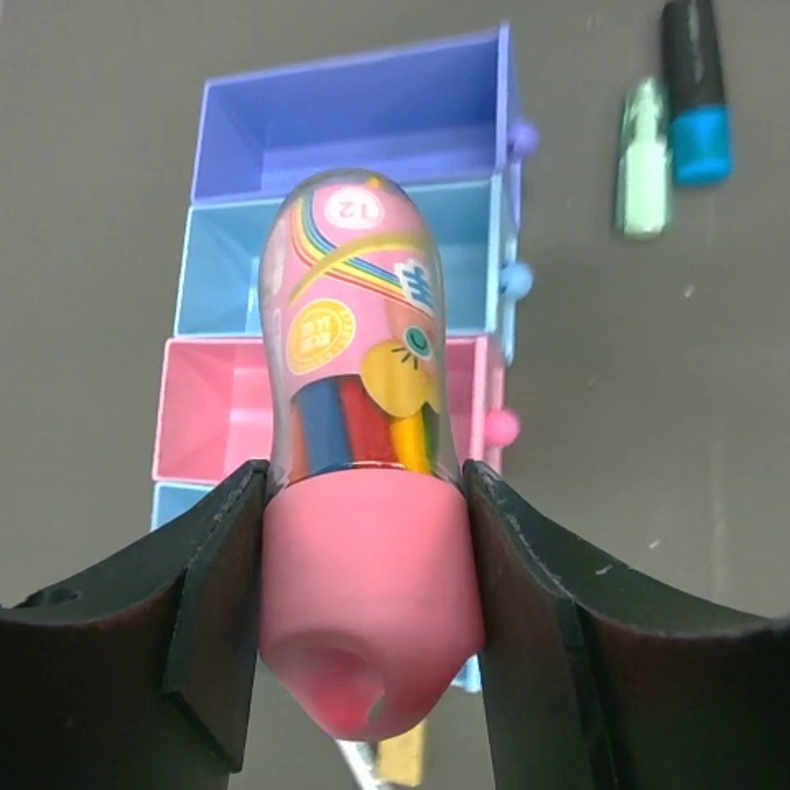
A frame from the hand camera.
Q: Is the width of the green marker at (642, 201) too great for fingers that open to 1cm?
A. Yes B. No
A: A
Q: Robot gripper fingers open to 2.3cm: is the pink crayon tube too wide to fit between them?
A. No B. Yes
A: B
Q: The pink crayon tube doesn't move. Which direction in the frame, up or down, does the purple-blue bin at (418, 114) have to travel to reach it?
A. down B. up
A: A
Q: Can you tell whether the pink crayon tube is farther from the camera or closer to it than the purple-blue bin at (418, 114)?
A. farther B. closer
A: B
